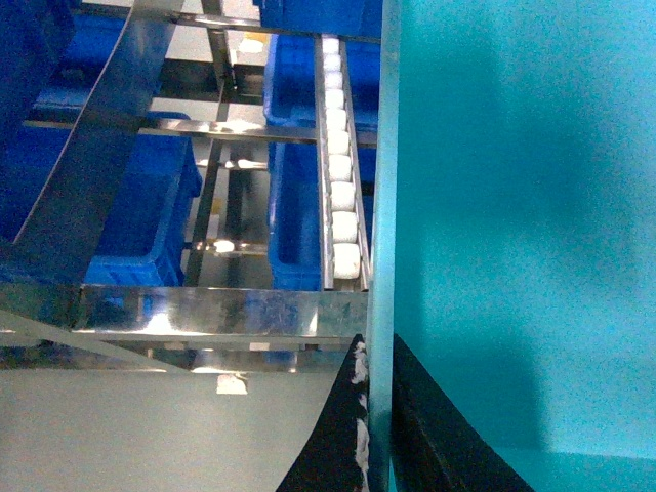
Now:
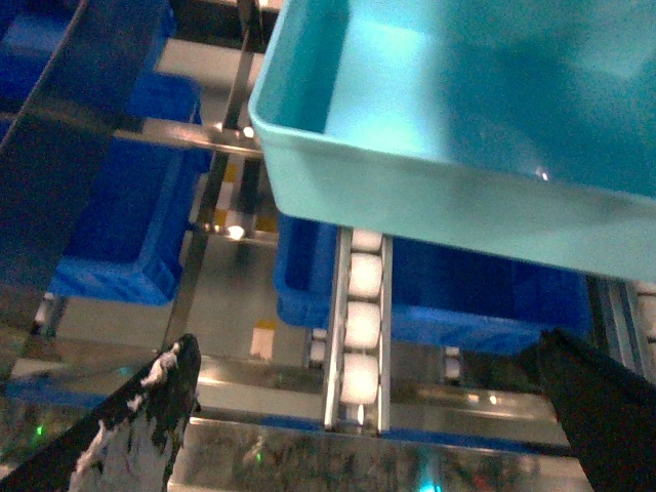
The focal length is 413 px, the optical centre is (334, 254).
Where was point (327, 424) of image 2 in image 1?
[327, 287]
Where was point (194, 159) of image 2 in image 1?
[189, 180]
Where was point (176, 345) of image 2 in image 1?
on the gripper
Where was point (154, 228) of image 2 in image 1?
[162, 227]
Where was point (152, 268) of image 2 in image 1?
[161, 262]
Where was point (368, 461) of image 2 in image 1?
[360, 307]
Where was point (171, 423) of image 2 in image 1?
on the gripper
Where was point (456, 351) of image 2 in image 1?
hidden
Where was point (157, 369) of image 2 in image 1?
on the gripper
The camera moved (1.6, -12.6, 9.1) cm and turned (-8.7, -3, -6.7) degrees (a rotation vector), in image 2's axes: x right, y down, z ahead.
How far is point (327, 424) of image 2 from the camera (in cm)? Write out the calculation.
Match in image 1: (327, 287)
Lens distortion: small
Without the rotation = (327, 287) rotated by (8.7, 3, 6.7) degrees = (348, 225)
Parallax in y = 225 - 424 = -199 px
Pixels from centre = 225 - 254 = -29 px
Depth = (focal length * move down - pixels from centre * move ahead) / parallax = (413 * (-12.6) - (-29) * 9.1) / (-199) = (-5203.8 - (-263.9)) / (-199) = -4939.9 / (-199) = 24.8 cm
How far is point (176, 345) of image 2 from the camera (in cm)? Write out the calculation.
Match in image 1: it moves with the camera, so can't triangulate
Depth ≈ 8.9 cm
